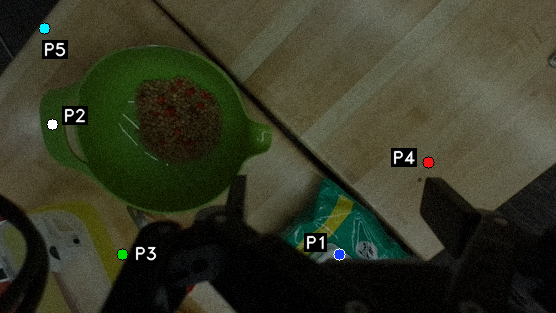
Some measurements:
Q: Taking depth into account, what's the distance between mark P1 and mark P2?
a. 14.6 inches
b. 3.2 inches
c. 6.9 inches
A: a
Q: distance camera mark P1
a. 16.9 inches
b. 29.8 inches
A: a
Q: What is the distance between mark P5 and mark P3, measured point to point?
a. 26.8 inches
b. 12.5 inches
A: b
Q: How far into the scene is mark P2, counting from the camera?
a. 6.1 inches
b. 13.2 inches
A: b
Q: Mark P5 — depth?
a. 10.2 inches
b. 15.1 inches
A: b
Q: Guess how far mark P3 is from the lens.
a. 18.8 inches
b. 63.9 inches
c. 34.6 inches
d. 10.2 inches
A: a
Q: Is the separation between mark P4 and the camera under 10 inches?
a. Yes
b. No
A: b
